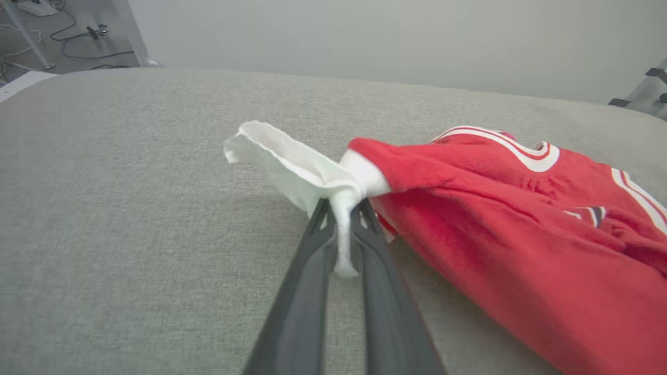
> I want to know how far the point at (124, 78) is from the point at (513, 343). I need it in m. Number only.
0.439
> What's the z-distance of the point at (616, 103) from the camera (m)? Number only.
0.638
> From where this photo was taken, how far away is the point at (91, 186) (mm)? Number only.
182
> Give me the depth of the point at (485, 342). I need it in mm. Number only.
146
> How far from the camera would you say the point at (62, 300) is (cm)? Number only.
13.3
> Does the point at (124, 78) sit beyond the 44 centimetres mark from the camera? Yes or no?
No.
